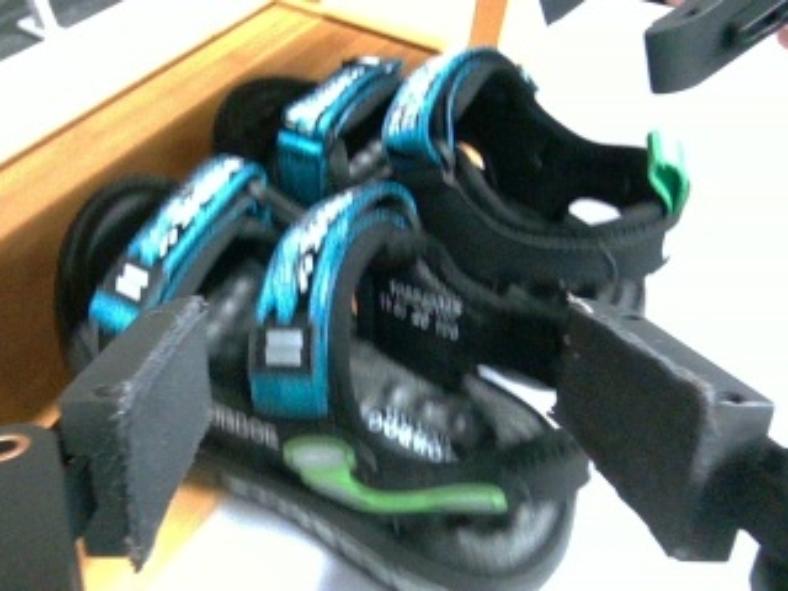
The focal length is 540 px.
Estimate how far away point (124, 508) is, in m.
0.070
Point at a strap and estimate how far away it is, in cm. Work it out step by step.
Pixel: (190, 230)
Opposite edges: (91, 319), (261, 170)
Size in pixels = √((261 − 91)² + (319 − 170)²) = 226 px
Physical size ≈ 7.0 cm
Depth = focal length × physical size / size in pixels = 540 × 7.0 / 226 = 16.7 cm
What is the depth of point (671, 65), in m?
0.145
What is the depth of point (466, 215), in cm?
17.7
